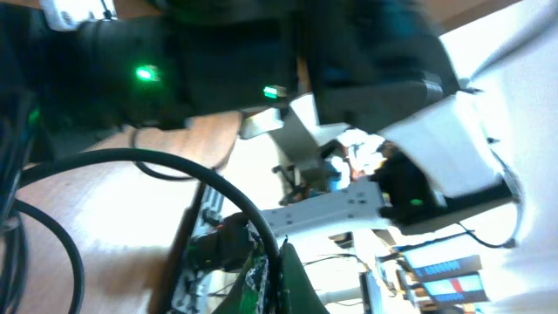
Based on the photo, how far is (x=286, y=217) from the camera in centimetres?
40.3

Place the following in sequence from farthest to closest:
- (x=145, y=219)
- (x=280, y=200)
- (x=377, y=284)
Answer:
1. (x=280, y=200)
2. (x=377, y=284)
3. (x=145, y=219)

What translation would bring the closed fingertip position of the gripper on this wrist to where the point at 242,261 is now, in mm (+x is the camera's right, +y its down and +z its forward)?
(-55, 126, 339)

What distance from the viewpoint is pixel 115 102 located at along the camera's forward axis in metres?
0.143

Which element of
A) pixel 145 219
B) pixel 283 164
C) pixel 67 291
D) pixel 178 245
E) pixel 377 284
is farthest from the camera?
pixel 283 164

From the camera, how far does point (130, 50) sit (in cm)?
13.4

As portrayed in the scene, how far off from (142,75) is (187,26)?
3.2 centimetres

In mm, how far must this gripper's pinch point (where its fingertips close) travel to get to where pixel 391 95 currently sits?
90

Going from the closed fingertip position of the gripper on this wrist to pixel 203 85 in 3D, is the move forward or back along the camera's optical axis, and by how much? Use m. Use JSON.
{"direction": "forward", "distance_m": 0.044}

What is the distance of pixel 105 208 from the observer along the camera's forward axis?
0.416 m

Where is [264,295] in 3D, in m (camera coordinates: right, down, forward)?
(-0.003, 0.031, 0.064)

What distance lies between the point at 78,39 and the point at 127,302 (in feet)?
1.283

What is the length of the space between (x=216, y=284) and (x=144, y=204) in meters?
0.194

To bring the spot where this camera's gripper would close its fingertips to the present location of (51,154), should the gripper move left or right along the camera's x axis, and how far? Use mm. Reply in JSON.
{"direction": "left", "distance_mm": 106}

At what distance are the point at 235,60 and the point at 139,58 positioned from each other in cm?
4.6

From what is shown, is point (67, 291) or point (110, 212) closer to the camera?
point (67, 291)

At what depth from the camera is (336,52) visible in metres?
0.128

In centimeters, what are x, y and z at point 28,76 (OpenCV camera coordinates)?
(-10.8, -3.5, 12.0)

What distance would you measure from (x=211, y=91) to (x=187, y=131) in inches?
20.61

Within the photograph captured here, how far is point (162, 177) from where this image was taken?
53.1 cm

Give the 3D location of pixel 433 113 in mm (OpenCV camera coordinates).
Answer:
(104, -29, 190)

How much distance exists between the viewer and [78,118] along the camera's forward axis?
0.468 ft

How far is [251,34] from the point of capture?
131 mm

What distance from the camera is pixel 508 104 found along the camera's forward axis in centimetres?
261.2

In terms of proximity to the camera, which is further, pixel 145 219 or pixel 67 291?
pixel 145 219

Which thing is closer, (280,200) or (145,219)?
(145,219)

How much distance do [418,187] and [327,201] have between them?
0.372 ft
